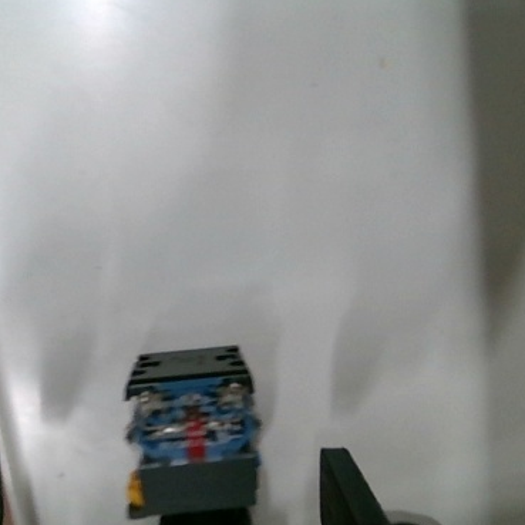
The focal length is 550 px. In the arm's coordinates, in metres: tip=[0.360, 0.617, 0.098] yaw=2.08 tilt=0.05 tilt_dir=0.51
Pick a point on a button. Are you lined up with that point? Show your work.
Button: at (191, 438)
Going straight down, the gripper lands at: (160, 461)
Error right in the image ≈ 0.009 m
Error up in the image ≈ 0.010 m
Image right, in the arm's axes = (cos(yaw), sin(yaw)) = (cos(2.08), sin(2.08)) = (-0.487, 0.873)
Image up, in the arm's axes = (-sin(yaw), cos(yaw)) = (-0.873, -0.487)
Move = error right * image right + error up * image up = 0.009 * (-0.487, 0.873) + 0.010 * (-0.873, -0.487) = (-0.013, 0.003) m
Goal = tip + move = (0.360, 0.617) + (-0.013, 0.003) = (0.347, 0.620) m
Length of the move = sqrt((-0.013)^2 + 0.003^2) = 0.013 m
Lined up (within 0.02 m)? 0.013 < 0.02, so yes
